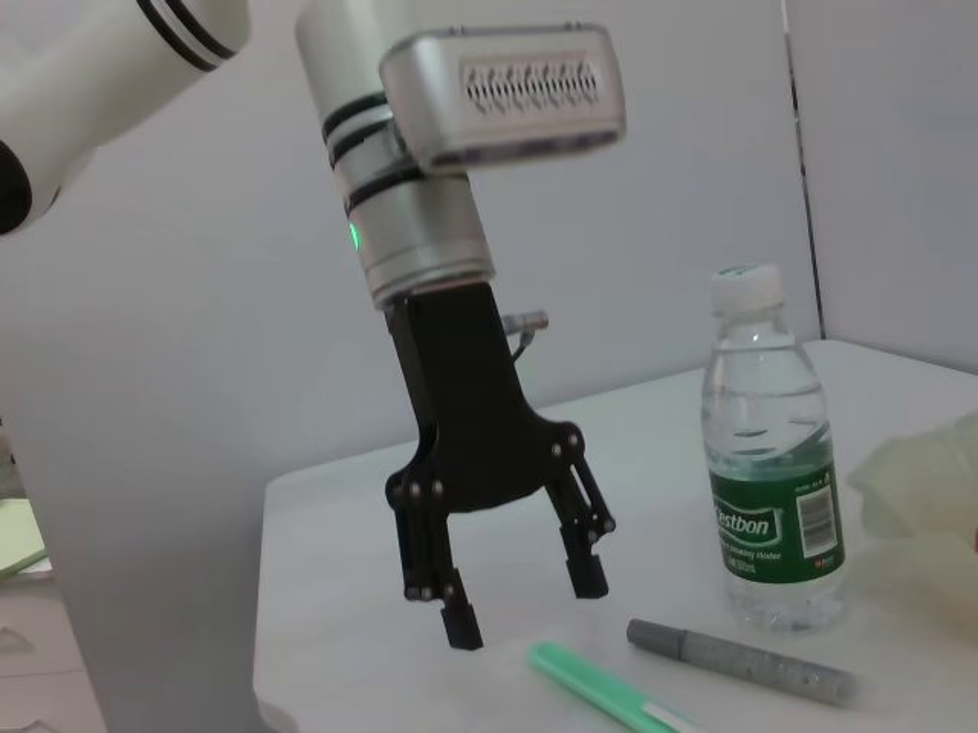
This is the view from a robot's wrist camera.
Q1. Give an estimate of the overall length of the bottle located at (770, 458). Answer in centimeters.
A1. 17.9 cm

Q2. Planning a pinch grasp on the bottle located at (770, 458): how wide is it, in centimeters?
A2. 6.0 cm

